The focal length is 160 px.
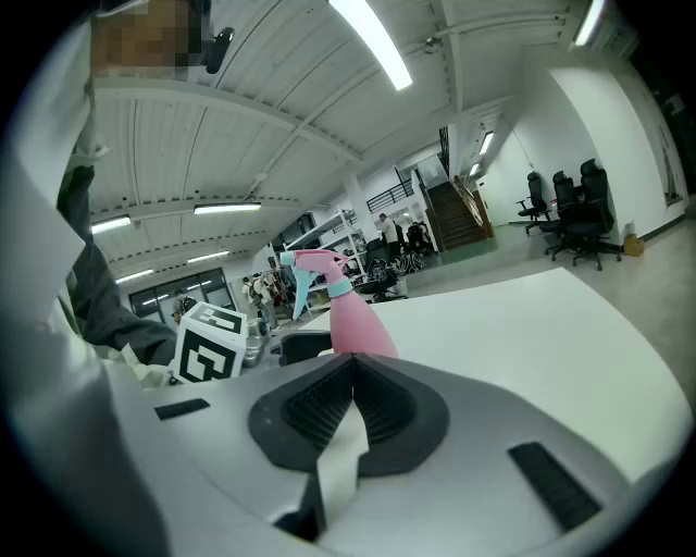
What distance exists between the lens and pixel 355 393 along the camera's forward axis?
98 mm

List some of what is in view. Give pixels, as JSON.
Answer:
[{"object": "pink spray bottle", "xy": [355, 319]}]

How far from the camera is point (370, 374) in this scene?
84 mm

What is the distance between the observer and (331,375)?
3.19 inches

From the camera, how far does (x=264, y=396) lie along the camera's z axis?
2.13 inches

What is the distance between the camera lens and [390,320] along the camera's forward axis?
46.1 centimetres

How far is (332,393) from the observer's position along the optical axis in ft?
0.268

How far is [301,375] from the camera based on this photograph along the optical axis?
0.241 ft

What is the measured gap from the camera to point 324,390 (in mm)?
76
